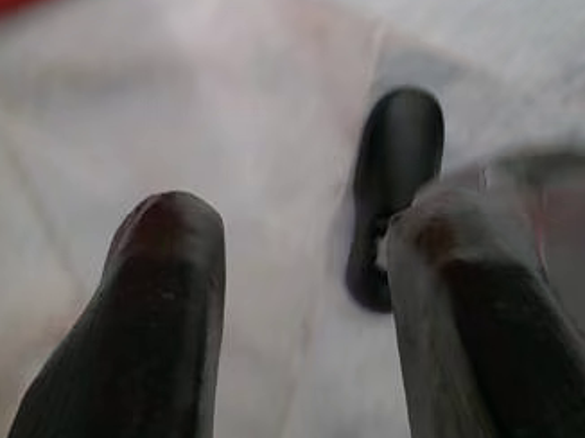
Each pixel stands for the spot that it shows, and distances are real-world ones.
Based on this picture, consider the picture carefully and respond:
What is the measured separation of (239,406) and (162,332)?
61.8 centimetres

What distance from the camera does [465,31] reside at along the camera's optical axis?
632mm

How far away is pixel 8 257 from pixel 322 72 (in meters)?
0.333

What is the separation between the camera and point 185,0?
2.051 feet

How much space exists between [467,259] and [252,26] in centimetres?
57.9

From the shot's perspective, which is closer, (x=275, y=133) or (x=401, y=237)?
(x=401, y=237)

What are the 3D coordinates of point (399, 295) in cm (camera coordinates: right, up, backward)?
(1.4, -1.0, -9.6)

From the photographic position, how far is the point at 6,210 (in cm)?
65.4

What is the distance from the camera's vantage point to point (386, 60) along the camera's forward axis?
632 millimetres

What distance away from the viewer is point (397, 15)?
0.629 meters

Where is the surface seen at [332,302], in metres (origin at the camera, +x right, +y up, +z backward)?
(0.035, -0.074, -0.653)

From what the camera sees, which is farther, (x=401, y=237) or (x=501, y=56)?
(x=501, y=56)

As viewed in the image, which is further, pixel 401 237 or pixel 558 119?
pixel 558 119

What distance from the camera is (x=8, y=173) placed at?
65.1 cm

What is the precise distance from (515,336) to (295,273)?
58.6 cm

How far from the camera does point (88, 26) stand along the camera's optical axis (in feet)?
2.079

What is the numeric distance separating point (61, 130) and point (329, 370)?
32.5cm

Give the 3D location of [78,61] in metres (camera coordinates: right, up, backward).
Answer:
(-0.195, 0.143, -0.640)

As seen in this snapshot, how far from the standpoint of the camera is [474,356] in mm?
65

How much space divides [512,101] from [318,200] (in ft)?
0.624

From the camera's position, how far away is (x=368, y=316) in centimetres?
65.6
